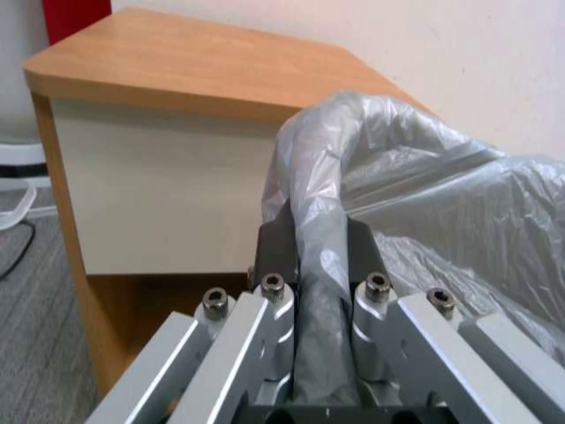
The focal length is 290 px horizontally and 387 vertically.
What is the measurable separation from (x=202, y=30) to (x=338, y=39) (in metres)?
0.288

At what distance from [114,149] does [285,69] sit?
0.664 ft

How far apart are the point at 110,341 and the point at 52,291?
342mm

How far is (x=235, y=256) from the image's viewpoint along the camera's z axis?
0.333m

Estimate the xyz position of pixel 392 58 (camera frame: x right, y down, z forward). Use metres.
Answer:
(0.243, -0.257, 0.635)

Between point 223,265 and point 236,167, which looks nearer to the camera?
point 236,167

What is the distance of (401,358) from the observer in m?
0.078

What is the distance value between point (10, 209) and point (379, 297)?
978 millimetres

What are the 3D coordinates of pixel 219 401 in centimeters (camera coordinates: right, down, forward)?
(-1.3, 3.0, 6.0)

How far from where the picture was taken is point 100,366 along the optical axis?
37.0 centimetres

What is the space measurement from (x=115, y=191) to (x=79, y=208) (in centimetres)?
3.7

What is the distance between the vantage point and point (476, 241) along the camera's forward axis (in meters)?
0.161

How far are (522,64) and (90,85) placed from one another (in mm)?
924

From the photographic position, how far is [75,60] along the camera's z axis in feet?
0.798

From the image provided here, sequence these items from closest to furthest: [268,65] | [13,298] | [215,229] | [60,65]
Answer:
1. [60,65]
2. [215,229]
3. [268,65]
4. [13,298]

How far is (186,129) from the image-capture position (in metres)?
0.257

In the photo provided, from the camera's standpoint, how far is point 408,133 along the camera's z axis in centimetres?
13.5

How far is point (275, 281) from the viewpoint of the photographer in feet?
0.315

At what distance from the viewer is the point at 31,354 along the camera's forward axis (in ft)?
1.706

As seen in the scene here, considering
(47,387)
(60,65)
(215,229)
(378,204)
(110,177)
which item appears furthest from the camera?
(47,387)

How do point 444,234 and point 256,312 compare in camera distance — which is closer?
point 256,312

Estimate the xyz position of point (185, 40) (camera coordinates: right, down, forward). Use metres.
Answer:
(-0.126, -0.167, 0.371)

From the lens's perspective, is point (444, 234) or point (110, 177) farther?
point (110, 177)
